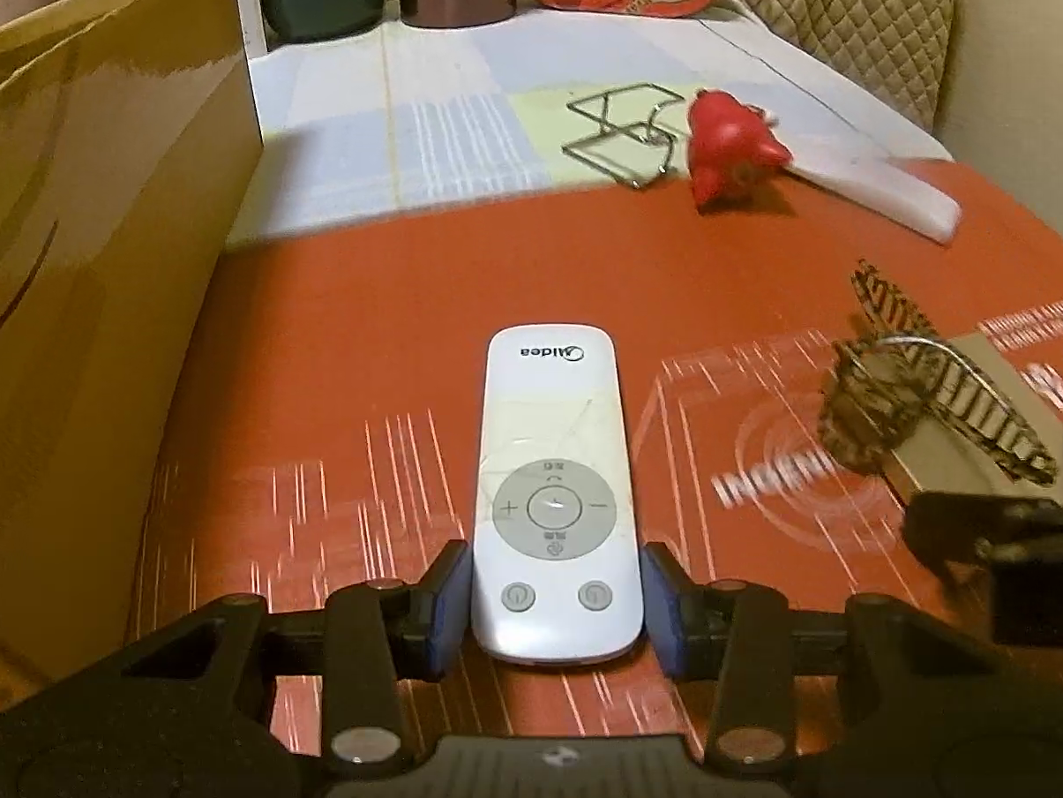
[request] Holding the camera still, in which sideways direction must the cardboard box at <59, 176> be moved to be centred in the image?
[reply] Right.
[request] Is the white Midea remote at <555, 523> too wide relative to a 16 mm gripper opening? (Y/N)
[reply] Y.
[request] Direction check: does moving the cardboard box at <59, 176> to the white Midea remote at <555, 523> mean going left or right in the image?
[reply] Right.
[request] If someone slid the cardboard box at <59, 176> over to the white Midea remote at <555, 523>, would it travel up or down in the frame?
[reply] Down.
